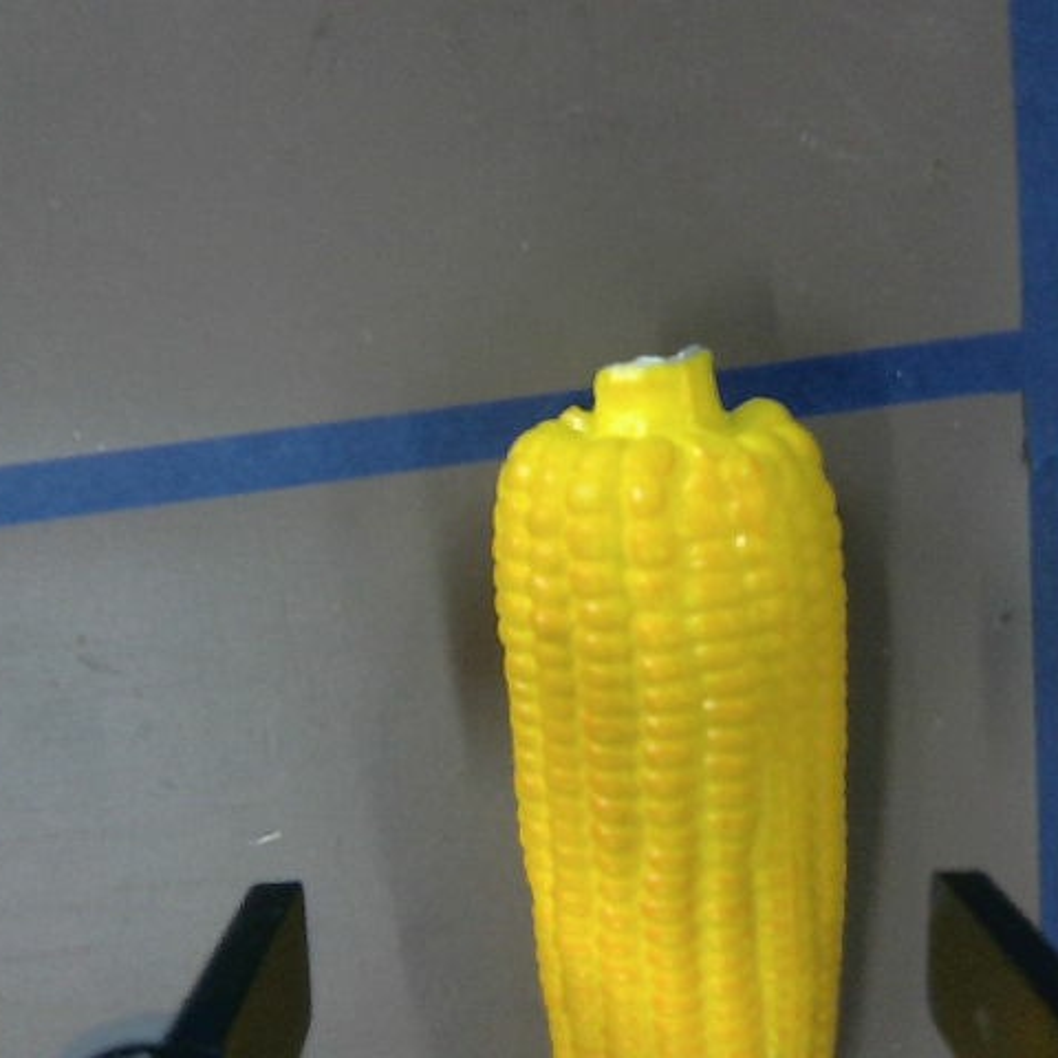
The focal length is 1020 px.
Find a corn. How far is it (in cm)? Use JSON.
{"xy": [675, 664], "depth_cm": 13.5}
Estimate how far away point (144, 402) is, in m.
0.168
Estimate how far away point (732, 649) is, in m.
0.135
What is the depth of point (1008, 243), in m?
0.169
